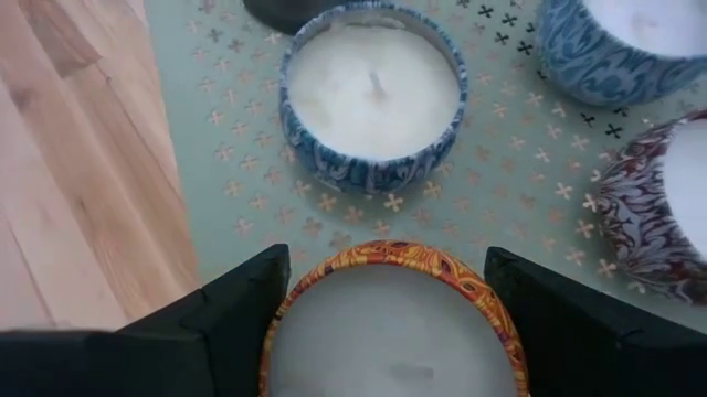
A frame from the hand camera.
Estimate how far from the lens the orange patterned candle tin located at x=392, y=321 is. Give it in cm. Round it. 8cm
Estimate depth: the surface at x=335, y=249. Give it in cm. Round it. 13cm
Determine whether the surface at x=503, y=110 is positioned at a distance of less than 30cm from the camera. Yep
Distance of the surface at x=23, y=29 from the lens in cm? Round it. 34cm
Would you say the surface at x=567, y=93 or the surface at x=92, y=300 is farther from the camera? The surface at x=92, y=300
How far is the surface at x=500, y=319 from me, looking through this camera in cm? Round it. 7cm
The surface at x=682, y=227 — depth in cm? Round it. 10cm
